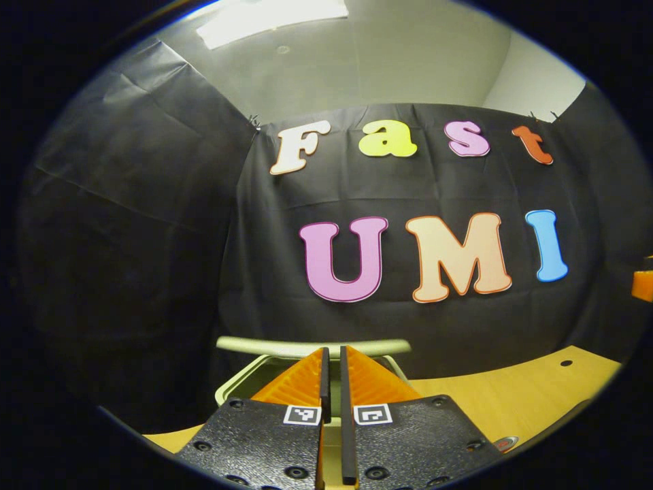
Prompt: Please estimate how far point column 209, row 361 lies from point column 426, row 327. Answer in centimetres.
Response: As the crow flies, point column 209, row 361 to point column 426, row 327 is 79.8 centimeters.

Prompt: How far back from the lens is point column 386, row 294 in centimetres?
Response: Seen from the camera, point column 386, row 294 lies at a depth of 63.8 centimeters.

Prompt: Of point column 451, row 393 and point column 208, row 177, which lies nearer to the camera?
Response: Comparing point column 451, row 393 with point column 208, row 177, the nearer to the camera is point column 451, row 393.

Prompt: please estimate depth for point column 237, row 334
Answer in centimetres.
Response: Measured from the camera, point column 237, row 334 is 74.8 centimeters away.

